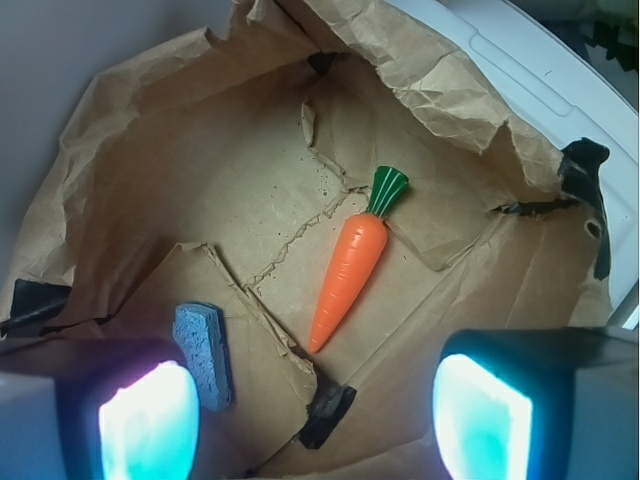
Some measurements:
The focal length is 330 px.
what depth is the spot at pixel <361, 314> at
0.219 m.
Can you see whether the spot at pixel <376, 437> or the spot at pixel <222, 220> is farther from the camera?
The spot at pixel <222, 220>.
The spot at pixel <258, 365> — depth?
0.225 m.
